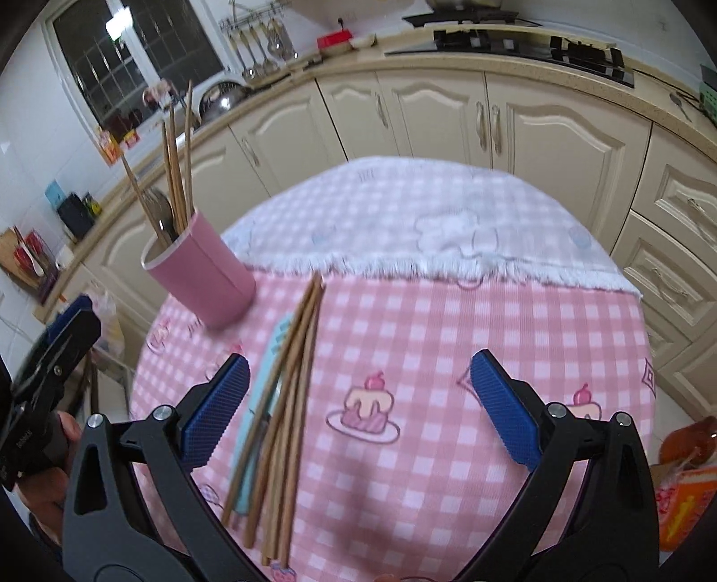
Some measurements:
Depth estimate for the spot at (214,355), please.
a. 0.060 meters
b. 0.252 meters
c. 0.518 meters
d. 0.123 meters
b

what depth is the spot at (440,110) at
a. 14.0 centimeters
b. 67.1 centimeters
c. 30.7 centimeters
b

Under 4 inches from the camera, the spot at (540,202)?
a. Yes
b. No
b

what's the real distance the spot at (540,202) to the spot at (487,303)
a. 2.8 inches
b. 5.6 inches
b

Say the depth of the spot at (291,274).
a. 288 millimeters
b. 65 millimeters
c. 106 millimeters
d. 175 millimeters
a

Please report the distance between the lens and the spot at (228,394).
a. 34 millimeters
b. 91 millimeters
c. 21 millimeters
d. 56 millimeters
b

